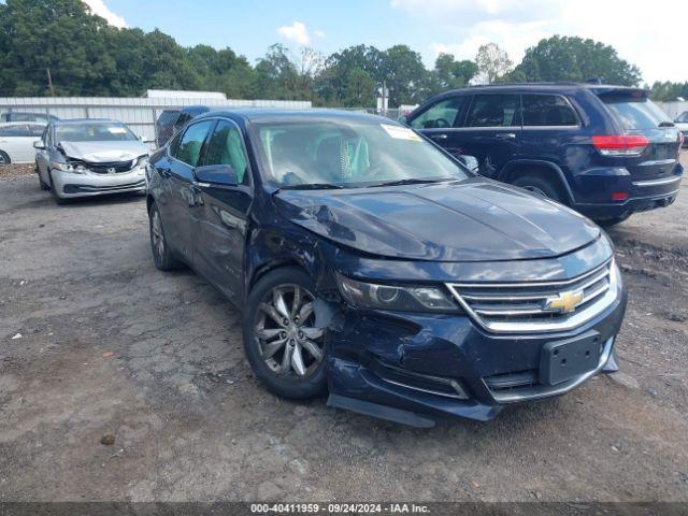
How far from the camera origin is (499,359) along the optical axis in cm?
242

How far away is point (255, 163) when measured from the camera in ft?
11.7

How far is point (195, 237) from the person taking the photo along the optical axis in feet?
14.5

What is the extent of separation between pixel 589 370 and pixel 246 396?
6.12 ft

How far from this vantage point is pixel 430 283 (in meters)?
2.46

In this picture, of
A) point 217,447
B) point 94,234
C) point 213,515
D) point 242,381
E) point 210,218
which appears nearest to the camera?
point 213,515

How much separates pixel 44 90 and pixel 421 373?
60832 millimetres

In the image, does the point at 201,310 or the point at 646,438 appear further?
the point at 201,310

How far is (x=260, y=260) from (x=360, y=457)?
125 centimetres

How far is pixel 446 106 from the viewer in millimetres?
7699

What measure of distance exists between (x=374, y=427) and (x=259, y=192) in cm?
154

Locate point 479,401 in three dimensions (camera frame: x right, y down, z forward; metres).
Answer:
(0.62, 0.65, 2.49)

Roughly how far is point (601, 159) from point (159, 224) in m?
4.70

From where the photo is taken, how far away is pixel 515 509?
233cm

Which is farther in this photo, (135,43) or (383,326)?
(135,43)

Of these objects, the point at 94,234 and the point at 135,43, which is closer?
the point at 94,234

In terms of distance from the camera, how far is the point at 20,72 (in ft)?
176

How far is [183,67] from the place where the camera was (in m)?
61.9

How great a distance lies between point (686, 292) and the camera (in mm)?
5004

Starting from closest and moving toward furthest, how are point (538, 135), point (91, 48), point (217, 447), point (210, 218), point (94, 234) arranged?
point (217, 447) → point (210, 218) → point (538, 135) → point (94, 234) → point (91, 48)

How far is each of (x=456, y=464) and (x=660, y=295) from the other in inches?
133

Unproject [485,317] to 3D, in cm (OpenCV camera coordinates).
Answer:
(63, 27, 245)

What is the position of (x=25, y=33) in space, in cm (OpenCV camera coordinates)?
(-3129, -2201, 5397)
